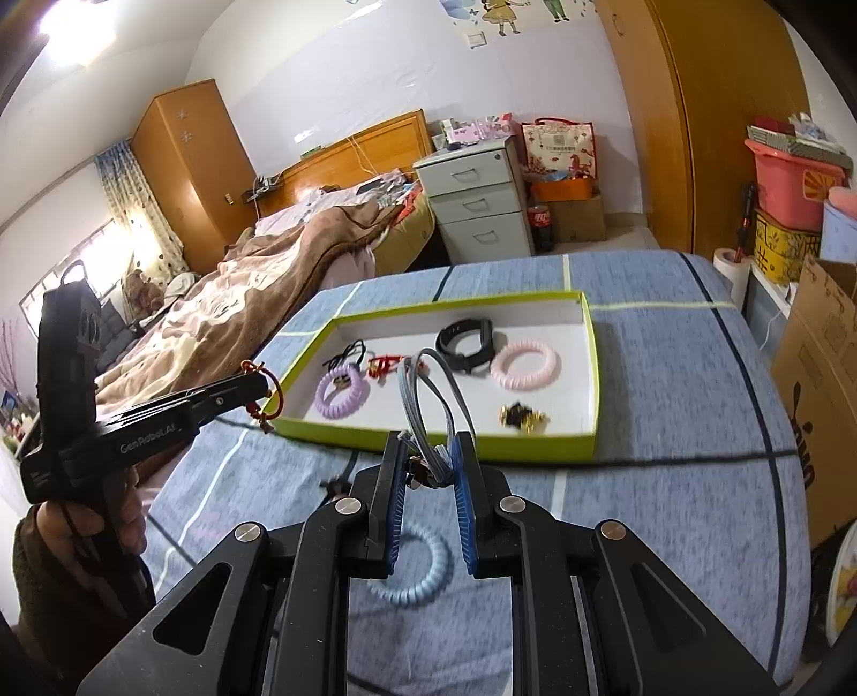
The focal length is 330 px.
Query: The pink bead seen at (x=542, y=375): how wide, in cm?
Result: 5.2 cm
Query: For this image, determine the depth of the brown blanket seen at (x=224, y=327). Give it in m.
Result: 0.775 m
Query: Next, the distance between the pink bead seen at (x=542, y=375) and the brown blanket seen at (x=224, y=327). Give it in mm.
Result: 838 mm
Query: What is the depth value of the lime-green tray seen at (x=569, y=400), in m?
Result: 0.221 m
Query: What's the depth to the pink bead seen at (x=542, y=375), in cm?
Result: 23.9 cm
